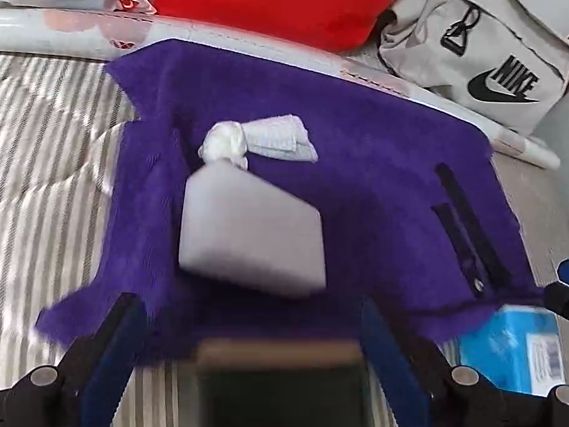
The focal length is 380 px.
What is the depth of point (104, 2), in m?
0.262
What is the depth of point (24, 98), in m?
0.230
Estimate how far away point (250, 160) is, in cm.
26.7
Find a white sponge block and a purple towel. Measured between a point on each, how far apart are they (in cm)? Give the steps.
White sponge block: pixel (248, 234), depth ≈ 18.2 cm
Purple towel: pixel (400, 174), depth ≈ 32.7 cm
Difference in the image plane ≈ 14.0 cm
Depth difference = 32.7 - 18.2 = 14.5 cm
Total distance = √(difference in the image plane² + depth difference²) = √(14.0² + 14.5²) = 20.2 cm
